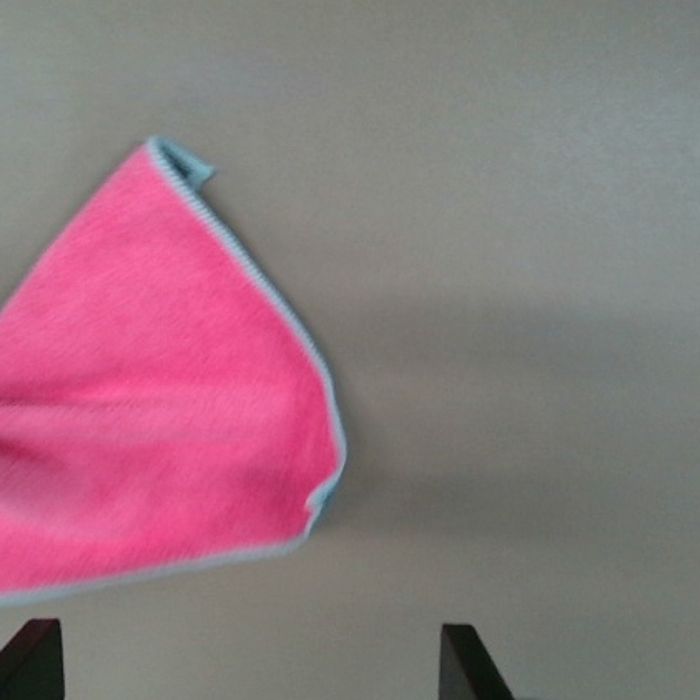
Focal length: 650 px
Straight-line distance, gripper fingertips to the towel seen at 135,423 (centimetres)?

16.4 centimetres

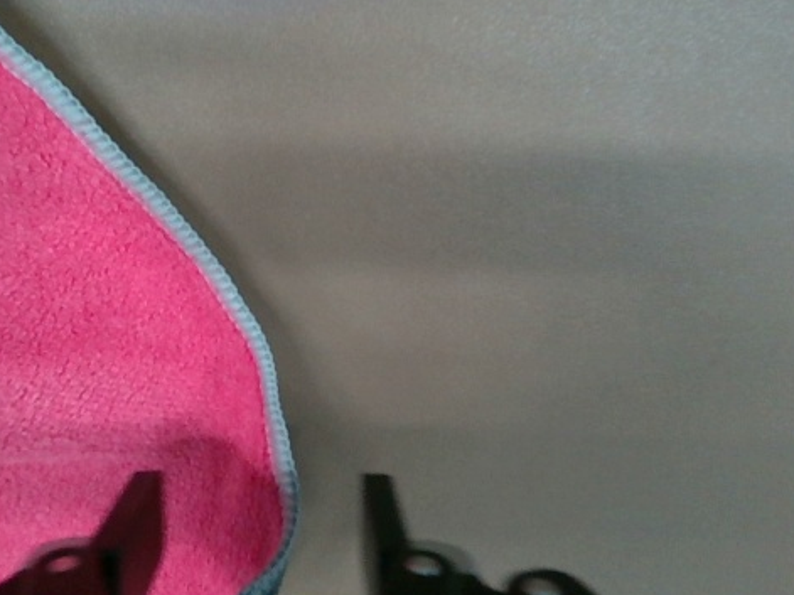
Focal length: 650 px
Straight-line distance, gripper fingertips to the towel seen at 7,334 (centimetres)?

7.8 centimetres

